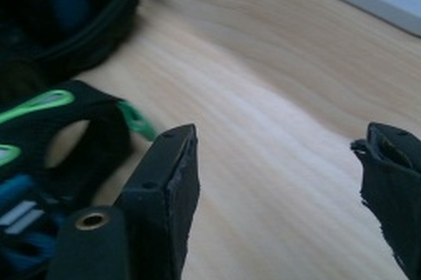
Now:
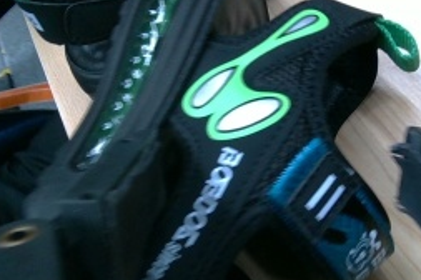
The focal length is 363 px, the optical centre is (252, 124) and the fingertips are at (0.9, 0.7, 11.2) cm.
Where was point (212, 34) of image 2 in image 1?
out of view
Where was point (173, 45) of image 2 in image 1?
out of view
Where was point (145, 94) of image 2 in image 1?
out of view
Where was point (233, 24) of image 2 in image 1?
[4, 95]
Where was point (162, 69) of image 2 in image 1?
out of view
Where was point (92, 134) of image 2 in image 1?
out of view
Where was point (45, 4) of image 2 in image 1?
out of view
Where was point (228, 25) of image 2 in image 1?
out of view
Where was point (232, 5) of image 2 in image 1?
[3, 82]
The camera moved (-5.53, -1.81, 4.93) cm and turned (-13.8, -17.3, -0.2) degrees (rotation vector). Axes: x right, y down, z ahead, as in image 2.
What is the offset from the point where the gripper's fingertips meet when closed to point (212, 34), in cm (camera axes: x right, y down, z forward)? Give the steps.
In image 1: out of view, so can't triangulate
Depth ≈ 12.5 cm
Right of the camera = (x − centre x) × depth / focal length = (212 − 252) × 12.5 / 363 = -1.4 cm
Down from the camera = (y − centre y) × depth / focal length = (34 − 124) × 12.5 / 363 = -3.1 cm
Offset = (right, down, depth) − fingertips = (-1.4, -3.1, 12.5) − (0.9, 0.7, 11.2) = (-2.3, -3.8, 1.3) cm
Would the fingertips close on that exact spot? no
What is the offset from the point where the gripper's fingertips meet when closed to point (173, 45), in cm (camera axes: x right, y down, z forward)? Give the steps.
In image 1: out of view, so can't triangulate
Depth ≈ 12.1 cm
Right of the camera = (x − centre x) × depth / focal length = (173 − 252) × 12.1 / 363 = -2.6 cm
Down from the camera = (y − centre y) × depth / focal length = (45 − 124) × 12.1 / 363 = -2.6 cm
Offset = (right, down, depth) − fingertips = (-2.6, -2.6, 12.1) − (0.9, 0.7, 11.2) = (-3.5, -3.3, 0.9) cm
Would the fingertips close on that exact spot? no
